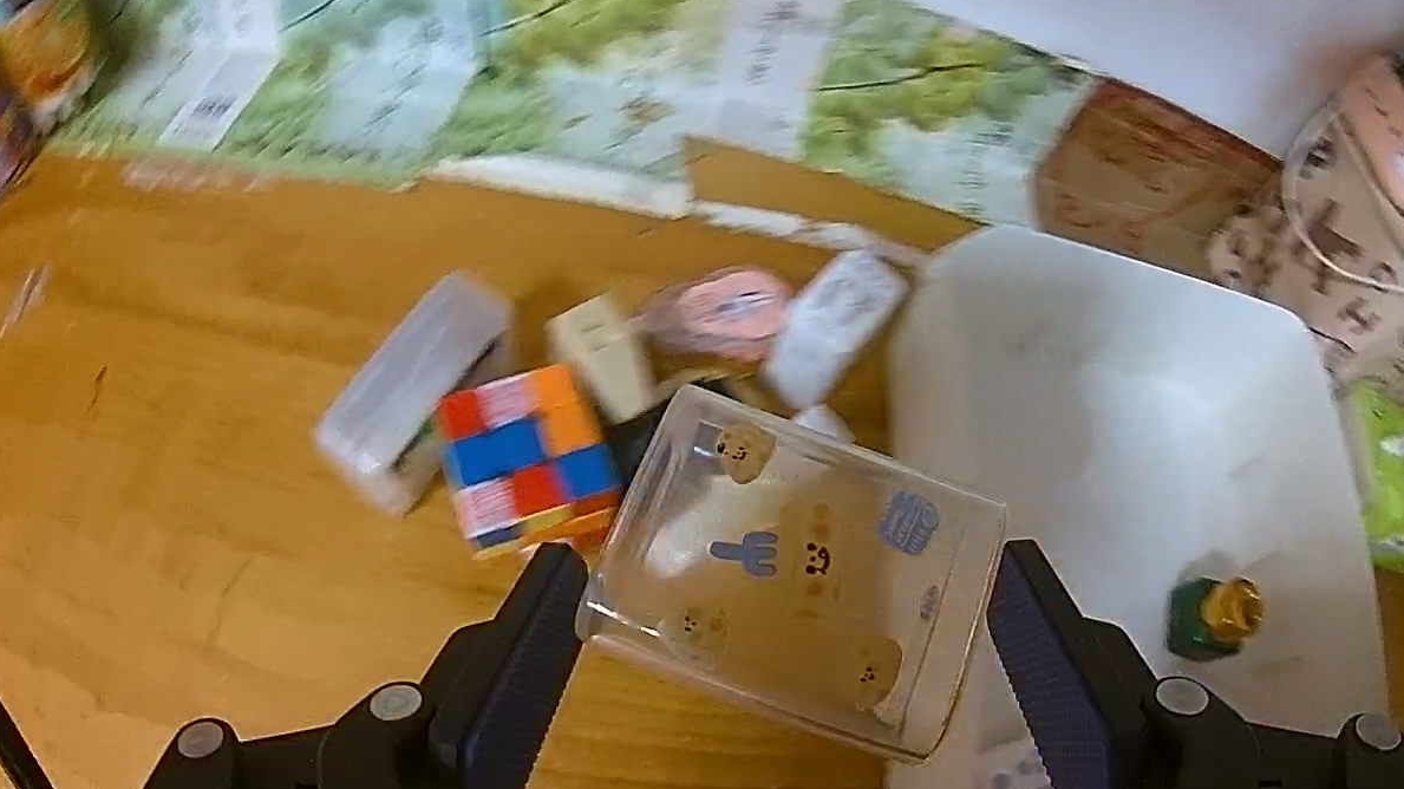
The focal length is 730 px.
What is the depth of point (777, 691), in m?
0.101
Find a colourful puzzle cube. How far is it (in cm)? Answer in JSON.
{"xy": [527, 458], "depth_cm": 24.3}
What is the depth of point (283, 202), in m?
0.331
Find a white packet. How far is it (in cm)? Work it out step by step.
Location: (840, 323)
Opposite edges: (774, 393), (883, 258)
Size in the image = √((883 - 774)² + (393 - 258)²) = 174 px
True size ≈ 7.9 cm
Distance = focal length × true size / size in the image = 730 × 7.9 / 174 = 33.1 cm
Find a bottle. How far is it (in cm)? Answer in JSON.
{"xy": [1215, 618], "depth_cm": 29.6}
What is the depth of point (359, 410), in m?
0.232
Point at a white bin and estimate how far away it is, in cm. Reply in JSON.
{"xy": [1111, 334], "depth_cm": 36.5}
